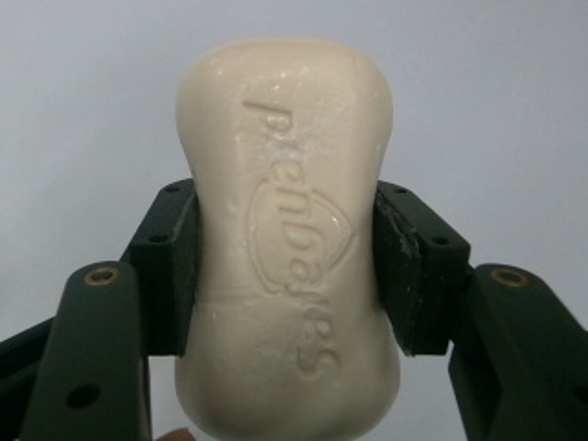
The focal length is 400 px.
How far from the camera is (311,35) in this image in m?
0.23

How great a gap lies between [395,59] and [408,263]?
18.7cm

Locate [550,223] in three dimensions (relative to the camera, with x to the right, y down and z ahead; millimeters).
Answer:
(132, 1, 218)

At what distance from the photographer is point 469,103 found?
232 millimetres

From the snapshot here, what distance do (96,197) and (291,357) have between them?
0.508 feet

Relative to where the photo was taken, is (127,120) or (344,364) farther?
(127,120)

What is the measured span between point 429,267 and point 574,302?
0.579ft

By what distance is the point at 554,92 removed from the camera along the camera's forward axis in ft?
0.79

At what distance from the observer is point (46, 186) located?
0.19 meters

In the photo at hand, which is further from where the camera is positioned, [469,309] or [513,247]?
[513,247]

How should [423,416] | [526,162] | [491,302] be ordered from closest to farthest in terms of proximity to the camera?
[491,302] → [423,416] → [526,162]

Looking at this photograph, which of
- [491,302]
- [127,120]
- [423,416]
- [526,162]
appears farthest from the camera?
[526,162]

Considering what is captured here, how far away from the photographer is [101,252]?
185 millimetres

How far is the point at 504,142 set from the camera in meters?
0.23

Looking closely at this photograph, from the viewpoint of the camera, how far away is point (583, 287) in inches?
8.30

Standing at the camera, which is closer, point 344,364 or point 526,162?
point 344,364

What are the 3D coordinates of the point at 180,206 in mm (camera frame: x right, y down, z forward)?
(-25, -3, 86)

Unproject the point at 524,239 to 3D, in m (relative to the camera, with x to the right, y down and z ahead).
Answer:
(0.117, 0.010, 0.214)

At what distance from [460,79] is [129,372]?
24.0cm

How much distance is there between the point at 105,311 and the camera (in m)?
0.06

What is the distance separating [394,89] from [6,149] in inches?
8.32

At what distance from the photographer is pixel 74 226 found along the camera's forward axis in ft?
0.61

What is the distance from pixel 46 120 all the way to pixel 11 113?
20 mm
